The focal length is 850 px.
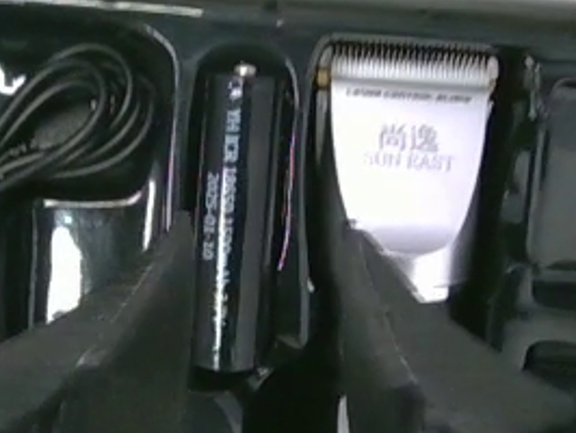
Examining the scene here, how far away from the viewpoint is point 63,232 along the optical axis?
22.8 centimetres

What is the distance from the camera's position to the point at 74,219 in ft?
0.75

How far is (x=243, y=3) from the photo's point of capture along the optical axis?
188mm

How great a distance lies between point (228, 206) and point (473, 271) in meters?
0.06

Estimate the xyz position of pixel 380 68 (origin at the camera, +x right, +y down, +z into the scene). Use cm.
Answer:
(2.2, -3.6, 20.3)

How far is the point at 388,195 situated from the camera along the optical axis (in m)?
0.20

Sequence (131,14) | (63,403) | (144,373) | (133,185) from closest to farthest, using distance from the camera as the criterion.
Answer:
(63,403), (144,373), (131,14), (133,185)

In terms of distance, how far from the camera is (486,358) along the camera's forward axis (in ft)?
0.30

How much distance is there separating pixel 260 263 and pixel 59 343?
0.347ft

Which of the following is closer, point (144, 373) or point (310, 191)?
point (144, 373)

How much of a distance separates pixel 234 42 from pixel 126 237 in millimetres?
70

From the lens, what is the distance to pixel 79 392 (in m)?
0.08

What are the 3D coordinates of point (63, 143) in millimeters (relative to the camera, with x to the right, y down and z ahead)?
(-55, -18, 211)

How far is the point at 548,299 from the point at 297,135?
0.07 metres

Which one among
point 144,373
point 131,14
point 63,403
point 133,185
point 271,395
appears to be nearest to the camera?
point 63,403

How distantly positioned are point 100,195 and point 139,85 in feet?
0.10

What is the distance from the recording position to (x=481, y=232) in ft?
0.67

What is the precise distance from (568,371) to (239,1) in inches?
4.58

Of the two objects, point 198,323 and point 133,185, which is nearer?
point 198,323

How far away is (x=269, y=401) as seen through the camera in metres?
0.21

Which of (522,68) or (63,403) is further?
(522,68)

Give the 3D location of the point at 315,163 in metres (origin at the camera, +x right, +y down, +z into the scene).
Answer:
(0.006, -0.013, 0.200)

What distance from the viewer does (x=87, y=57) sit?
8.46 inches
